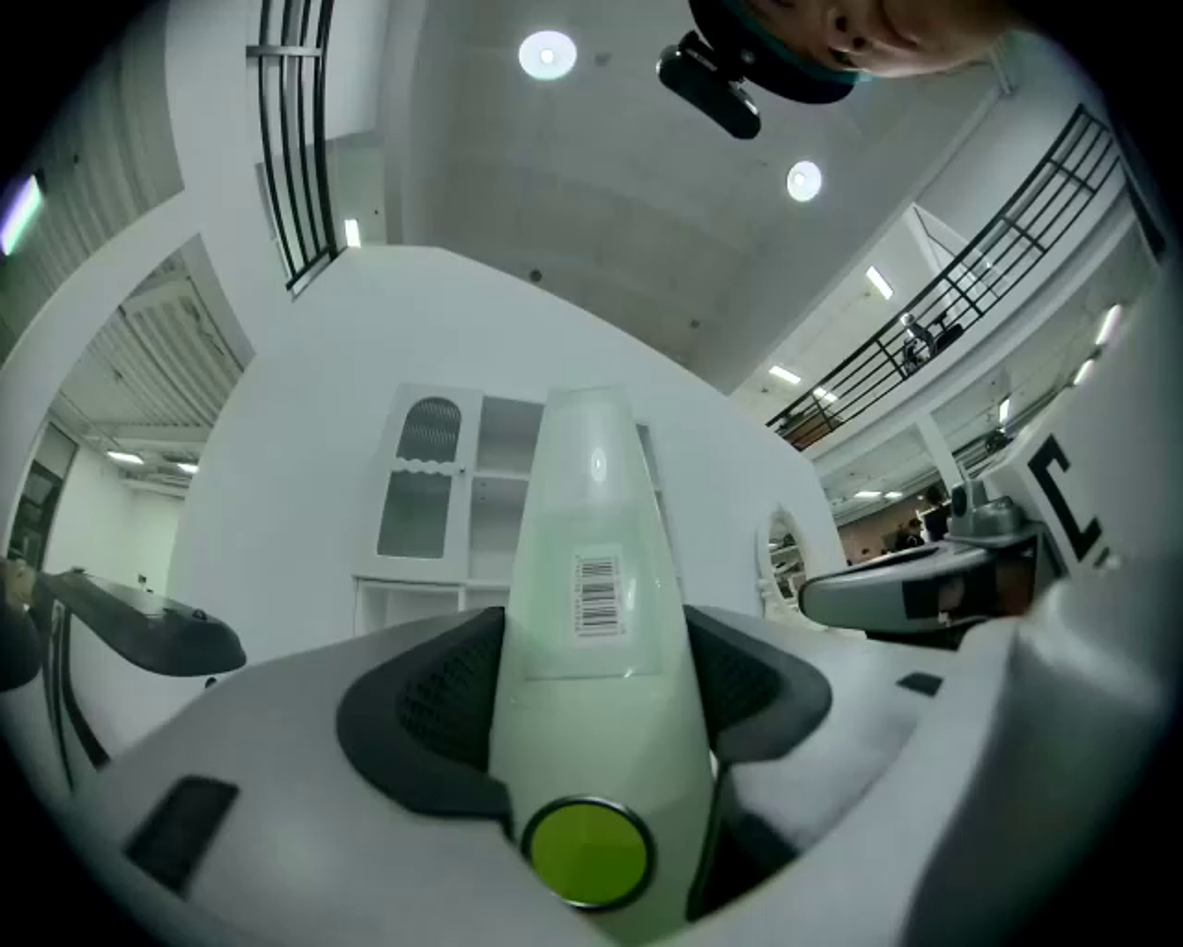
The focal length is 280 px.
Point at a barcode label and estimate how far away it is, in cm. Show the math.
Location: (597, 574)
Endpoints: (574, 596), (618, 594)
Apparent span = sqrt((618 - 574)^2 + (596 - 594)^2) = 44 px
True span: about 1.4 cm
Distance = focal length * true span / apparent span = 280 * 1.4 / 44 = 8.9 cm
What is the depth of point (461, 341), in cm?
137.7
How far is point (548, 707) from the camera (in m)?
0.061
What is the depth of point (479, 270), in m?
1.801
